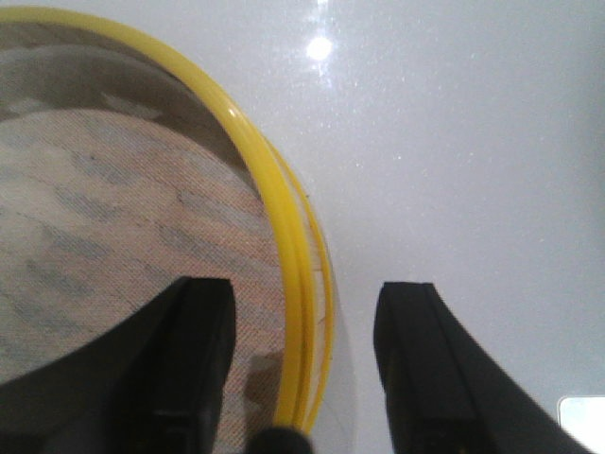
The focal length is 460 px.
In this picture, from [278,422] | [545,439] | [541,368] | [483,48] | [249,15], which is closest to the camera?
[545,439]

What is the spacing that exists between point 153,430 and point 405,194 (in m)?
0.146

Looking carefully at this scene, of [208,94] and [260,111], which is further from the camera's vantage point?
[260,111]

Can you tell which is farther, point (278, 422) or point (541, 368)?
point (541, 368)

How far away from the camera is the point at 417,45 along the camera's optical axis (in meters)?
0.208

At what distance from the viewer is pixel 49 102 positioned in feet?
0.662

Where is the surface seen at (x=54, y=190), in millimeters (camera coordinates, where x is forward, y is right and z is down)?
(199, -106, -7)

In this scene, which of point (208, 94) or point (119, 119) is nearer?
point (208, 94)

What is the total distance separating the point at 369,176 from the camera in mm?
201

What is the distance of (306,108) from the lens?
211mm

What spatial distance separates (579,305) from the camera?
7.12 inches

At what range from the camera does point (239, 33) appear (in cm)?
22.3

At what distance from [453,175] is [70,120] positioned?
0.165 metres

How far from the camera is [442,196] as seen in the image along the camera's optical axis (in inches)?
7.70

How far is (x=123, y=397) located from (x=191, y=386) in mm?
11

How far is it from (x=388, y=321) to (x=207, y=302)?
0.041m

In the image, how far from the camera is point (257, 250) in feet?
0.588

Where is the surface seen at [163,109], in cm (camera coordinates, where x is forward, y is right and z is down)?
(19.0, -5.7, -4.0)

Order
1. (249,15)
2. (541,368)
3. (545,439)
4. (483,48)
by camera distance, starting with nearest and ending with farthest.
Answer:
(545,439)
(541,368)
(483,48)
(249,15)

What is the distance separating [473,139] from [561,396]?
0.347 feet

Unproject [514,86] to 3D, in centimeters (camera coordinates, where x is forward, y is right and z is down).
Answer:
(19.8, 9.0, -5.1)

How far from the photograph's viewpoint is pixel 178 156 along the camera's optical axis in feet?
0.628

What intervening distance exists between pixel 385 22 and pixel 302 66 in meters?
0.042
